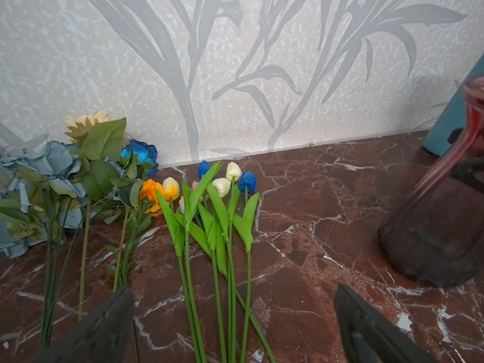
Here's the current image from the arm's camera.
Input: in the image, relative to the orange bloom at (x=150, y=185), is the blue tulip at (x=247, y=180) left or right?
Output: Right
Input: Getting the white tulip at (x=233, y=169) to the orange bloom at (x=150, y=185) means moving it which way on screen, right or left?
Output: Left
